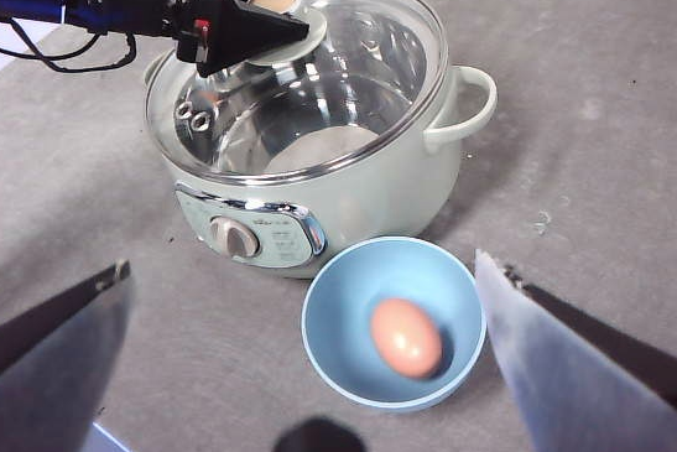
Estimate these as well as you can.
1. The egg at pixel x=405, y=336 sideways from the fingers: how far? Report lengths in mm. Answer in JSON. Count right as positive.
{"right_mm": 63}
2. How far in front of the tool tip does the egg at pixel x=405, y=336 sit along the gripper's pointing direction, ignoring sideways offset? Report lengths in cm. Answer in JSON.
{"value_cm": 18.7}
